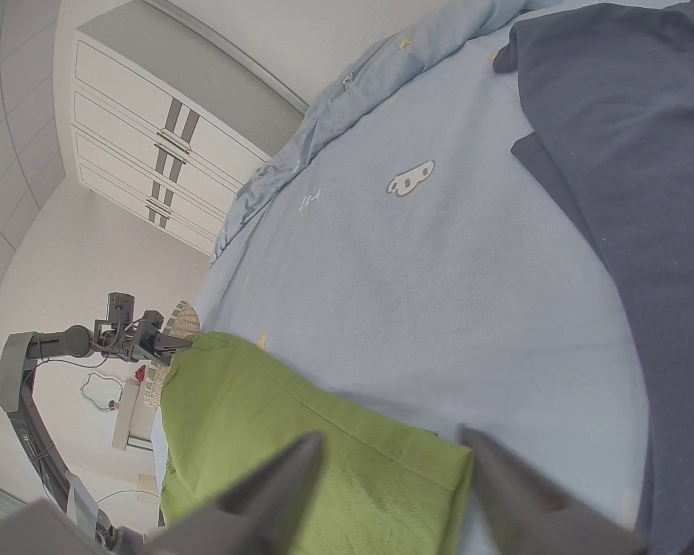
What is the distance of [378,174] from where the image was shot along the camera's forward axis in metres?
0.268

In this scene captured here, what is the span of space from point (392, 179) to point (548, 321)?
19.8cm

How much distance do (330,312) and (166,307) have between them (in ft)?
10.202

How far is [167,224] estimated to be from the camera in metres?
2.056

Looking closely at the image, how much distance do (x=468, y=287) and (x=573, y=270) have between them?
0.169 feet

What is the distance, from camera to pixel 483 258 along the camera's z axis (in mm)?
120

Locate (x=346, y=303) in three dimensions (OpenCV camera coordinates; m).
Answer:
(-0.001, 0.020, 0.194)

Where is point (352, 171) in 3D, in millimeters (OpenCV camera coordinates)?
(4, -143, 334)

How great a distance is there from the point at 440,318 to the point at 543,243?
0.210ft

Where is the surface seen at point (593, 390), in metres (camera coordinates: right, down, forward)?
(0.084, 0.037, 0.056)

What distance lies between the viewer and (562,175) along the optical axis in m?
0.100

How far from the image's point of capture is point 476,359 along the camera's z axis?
0.097 meters

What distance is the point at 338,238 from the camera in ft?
0.848

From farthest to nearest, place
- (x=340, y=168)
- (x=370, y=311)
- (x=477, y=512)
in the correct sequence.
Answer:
(x=340, y=168)
(x=370, y=311)
(x=477, y=512)

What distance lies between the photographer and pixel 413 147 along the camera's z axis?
0.242 m

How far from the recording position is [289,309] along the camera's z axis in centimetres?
26.6

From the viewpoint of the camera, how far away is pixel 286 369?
0.204 meters

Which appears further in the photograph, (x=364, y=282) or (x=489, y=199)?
(x=364, y=282)

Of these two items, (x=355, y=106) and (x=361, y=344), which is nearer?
(x=361, y=344)

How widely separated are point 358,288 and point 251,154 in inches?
55.96

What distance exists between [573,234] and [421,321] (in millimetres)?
89

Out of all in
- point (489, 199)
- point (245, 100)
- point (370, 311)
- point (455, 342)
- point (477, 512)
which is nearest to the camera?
point (477, 512)

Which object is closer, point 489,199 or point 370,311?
point 489,199
